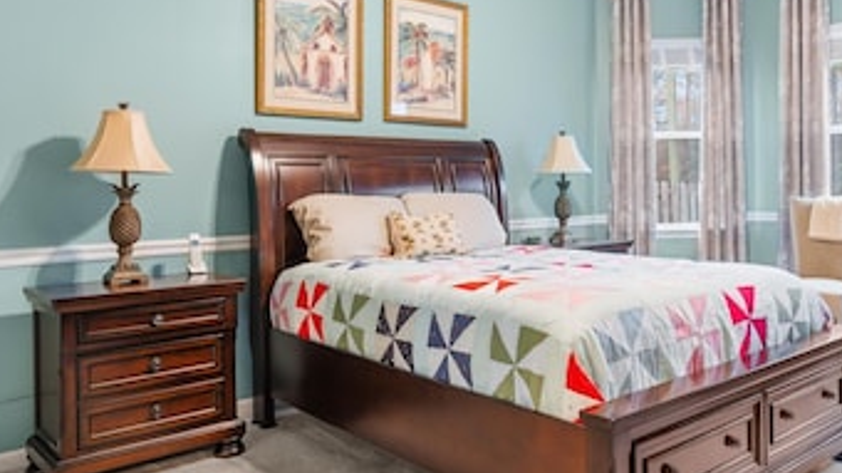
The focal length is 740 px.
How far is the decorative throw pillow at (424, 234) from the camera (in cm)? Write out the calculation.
Edge pixels: (388, 236), (456, 229)
True span ≈ 35.8 cm
Apparent span = √((456 − 388)² + (236 − 229)²) = 68 px
Depth = focal length × true span ÷ apparent span = 740 × 35.8 ÷ 68 = 389.6 cm
